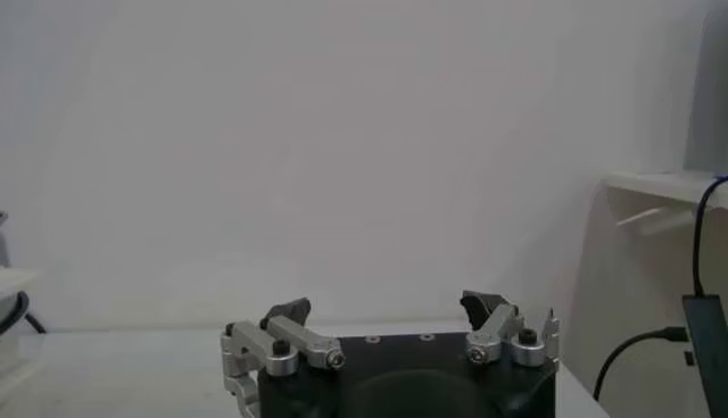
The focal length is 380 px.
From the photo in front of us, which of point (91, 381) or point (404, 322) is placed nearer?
point (91, 381)

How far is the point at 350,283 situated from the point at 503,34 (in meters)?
0.380

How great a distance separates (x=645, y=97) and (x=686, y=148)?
0.085 meters

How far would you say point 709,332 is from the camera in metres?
0.322

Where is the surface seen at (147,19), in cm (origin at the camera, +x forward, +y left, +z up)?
(48.7, 28.8, 25.8)

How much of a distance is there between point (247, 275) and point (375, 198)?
8.75 inches

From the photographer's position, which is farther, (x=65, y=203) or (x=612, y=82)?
(x=65, y=203)

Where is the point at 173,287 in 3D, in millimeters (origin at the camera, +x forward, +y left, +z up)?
(566, 294, -109)

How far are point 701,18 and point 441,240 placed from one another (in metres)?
0.405

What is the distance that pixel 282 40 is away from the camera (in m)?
0.479

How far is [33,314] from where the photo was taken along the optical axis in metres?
0.578

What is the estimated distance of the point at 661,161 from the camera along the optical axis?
1.541ft

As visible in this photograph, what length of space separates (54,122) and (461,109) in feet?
1.838

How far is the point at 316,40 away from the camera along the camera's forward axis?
1.558 ft

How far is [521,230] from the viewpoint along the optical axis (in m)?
0.501

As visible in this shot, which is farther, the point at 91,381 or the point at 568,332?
the point at 568,332

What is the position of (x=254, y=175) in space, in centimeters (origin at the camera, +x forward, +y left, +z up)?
(51.9, 15.6, 5.6)

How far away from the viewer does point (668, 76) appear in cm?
45.4

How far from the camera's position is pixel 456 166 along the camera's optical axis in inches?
19.31

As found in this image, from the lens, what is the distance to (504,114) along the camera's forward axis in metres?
0.473

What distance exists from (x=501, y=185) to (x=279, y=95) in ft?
1.031
